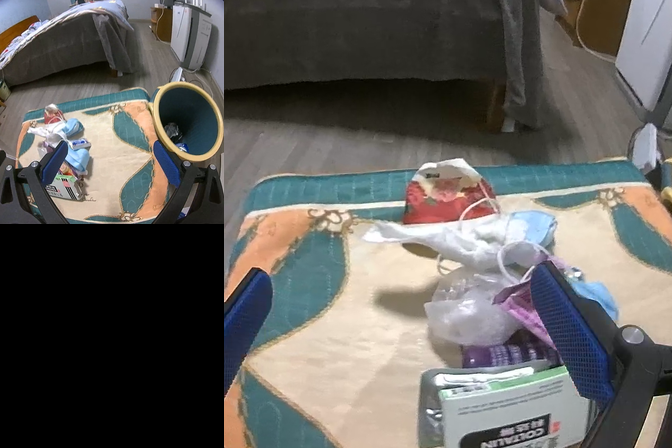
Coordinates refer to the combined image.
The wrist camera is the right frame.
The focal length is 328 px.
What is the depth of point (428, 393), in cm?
19.1
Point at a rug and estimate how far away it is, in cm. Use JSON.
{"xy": [348, 358], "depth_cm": 23.1}
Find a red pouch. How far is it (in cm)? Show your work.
Pixel: (442, 196)
Edge pixels: (405, 196), (490, 185)
Size in pixels = √((490 − 405)² + (196 − 185)²) = 86 px
Real size ≈ 8.4 cm
Distance from the camera = focal length × real size ÷ size in pixels = 328 × 8.4 ÷ 86 = 32.0 cm
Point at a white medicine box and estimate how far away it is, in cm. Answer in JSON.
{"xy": [514, 419], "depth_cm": 16.2}
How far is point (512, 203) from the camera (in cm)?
33.9
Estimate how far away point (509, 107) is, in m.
0.72
